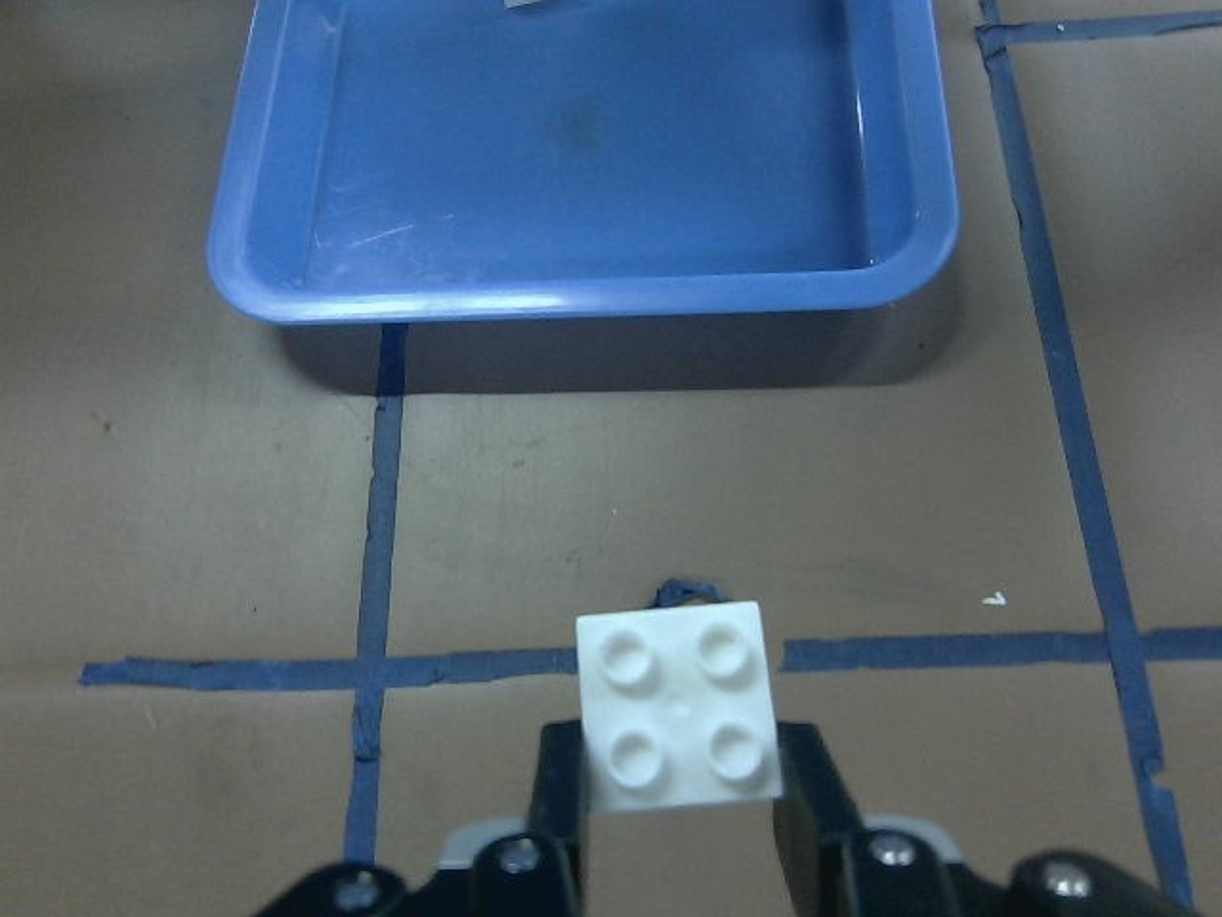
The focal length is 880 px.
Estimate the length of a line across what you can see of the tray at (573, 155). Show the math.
Real size ≈ 26.4 cm
Opposite edges: (224, 161), (951, 161)
Apparent size = 951 - 224 = 727 px
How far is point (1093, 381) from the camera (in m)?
0.30
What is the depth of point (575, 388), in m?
0.32
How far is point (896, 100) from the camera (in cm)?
32.1
